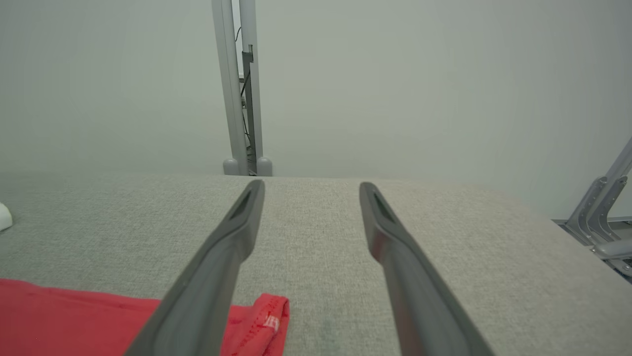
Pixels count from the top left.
### What is the depth value of the spot at pixel (x=511, y=105)? Use inches.
21.5

### How far is the grey upright post @ (x=232, y=99) from me, looking through this camera? Use inches.
21.4

### If you measured from the camera, would the spot at pixel (x=120, y=38) or the spot at pixel (x=104, y=344) be closer?
spot at pixel (x=104, y=344)

### Tell me the distance from the camera to the spot at pixel (x=523, y=228). Use inches.
9.7

### Work out how far the spot at pixel (x=568, y=120) is from the camera's viewpoint. Use inches.
22.0

